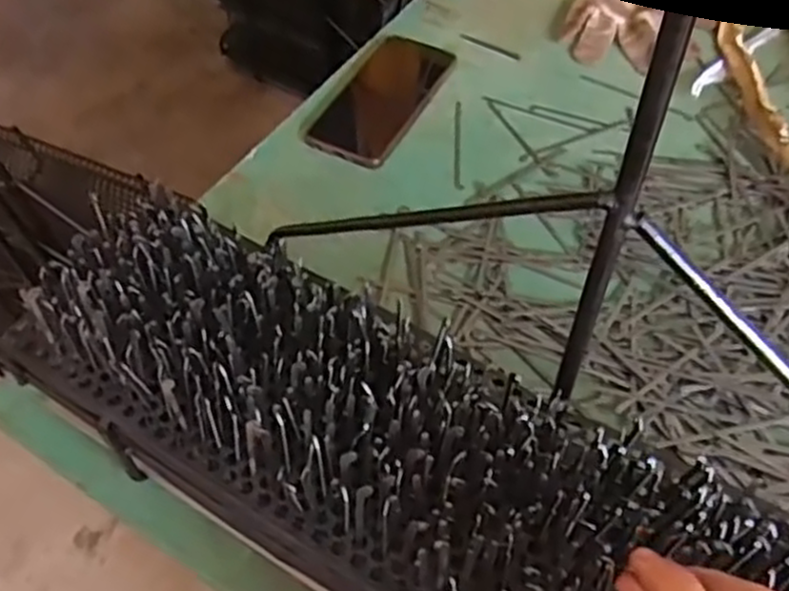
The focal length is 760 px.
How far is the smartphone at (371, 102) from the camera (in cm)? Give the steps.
Edge pixels: (425, 44), (337, 155)
True size across the line of sight ~ 13.1 cm
Apparent size = sqrt((425 - 337)**2 + (155 - 44)**2) = 142 px
Depth = focal length * true size / apparent size = 760 * 13.1 / 142 = 70.1 cm
